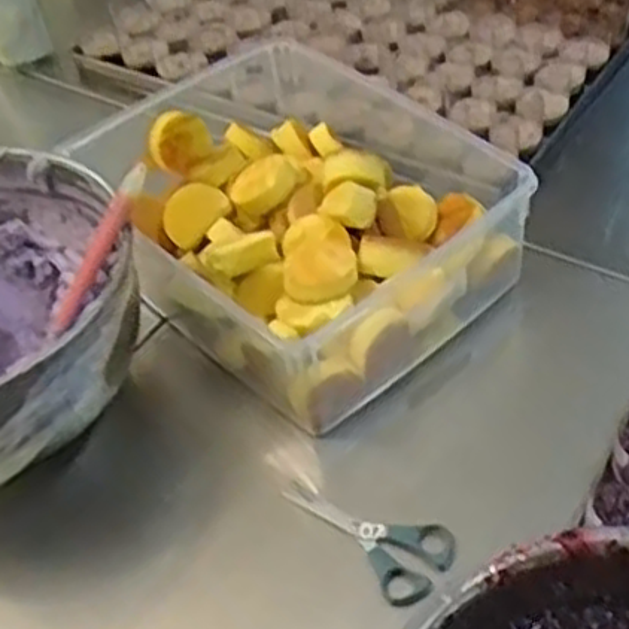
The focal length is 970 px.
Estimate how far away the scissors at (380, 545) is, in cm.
74.4
